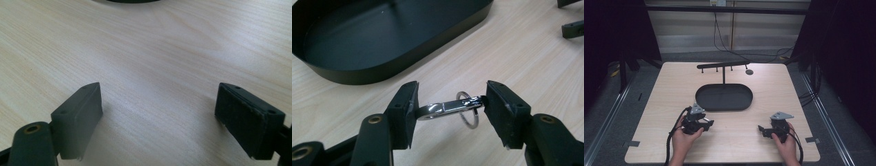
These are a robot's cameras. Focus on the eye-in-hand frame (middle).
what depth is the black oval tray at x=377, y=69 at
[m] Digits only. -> 0.149
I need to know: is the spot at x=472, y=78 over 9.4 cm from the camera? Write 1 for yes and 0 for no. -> 1
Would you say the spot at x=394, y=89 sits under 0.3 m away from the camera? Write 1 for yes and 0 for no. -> 1
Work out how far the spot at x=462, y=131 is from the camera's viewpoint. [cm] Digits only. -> 15.2
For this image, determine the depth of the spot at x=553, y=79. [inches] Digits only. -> 7.6
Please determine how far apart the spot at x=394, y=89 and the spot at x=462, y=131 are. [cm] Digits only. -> 8.6
